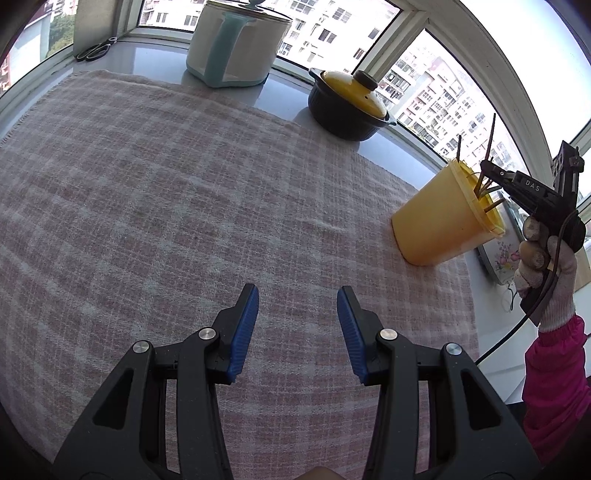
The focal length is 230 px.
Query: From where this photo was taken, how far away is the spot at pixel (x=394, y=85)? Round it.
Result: Maybe 47 centimeters.
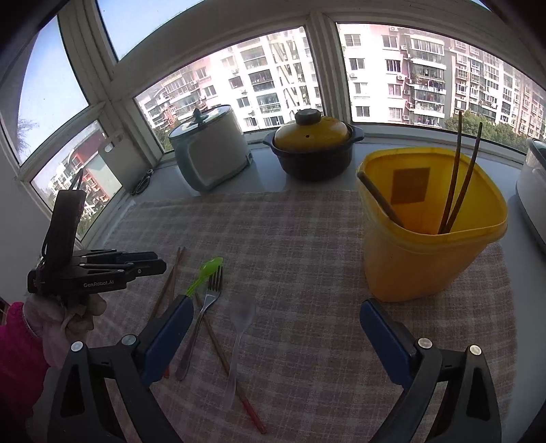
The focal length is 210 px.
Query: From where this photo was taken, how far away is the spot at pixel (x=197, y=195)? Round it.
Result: Maybe 48 centimeters.
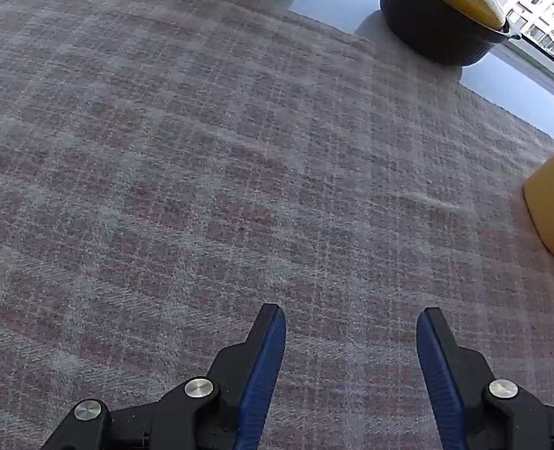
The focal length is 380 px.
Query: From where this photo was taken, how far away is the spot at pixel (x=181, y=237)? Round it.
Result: Maybe 20 centimeters.
